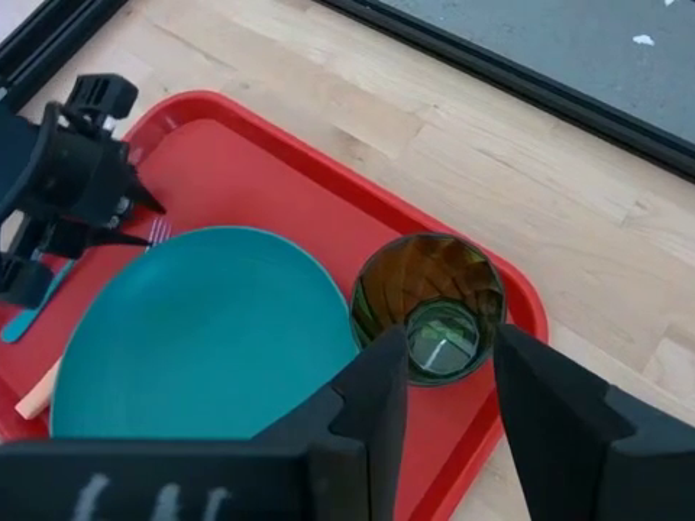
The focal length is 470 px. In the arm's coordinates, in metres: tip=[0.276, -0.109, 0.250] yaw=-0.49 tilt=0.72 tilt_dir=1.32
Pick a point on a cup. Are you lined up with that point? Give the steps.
Cup: at (430, 307)
Where the gripper would land if it went straight down: (486, 401)
Offset right in the image ≈ -0.037 m
Offset up in the image ≈ 0.067 m
Image right, in the arm's axes = (cos(yaw), sin(yaw)) = (cos(-0.49), sin(-0.49)) = (0.882, -0.471)
Image up, in the arm's axes = (-sin(yaw), cos(yaw)) = (0.471, 0.882)
Move = offset right × image right + offset up × image up = -0.037 × (0.882, -0.471) + 0.067 × (0.471, 0.882) = (-0.001, 0.077) m
New position = tip + move = (0.276, -0.109) + (-0.001, 0.077) = (0.275, -0.032) m
Distance to move = √((-0.001)² + 0.077²) = 0.077 m
Lined up (within 0.02 m)? 0.077 ≥ 0.02, so no
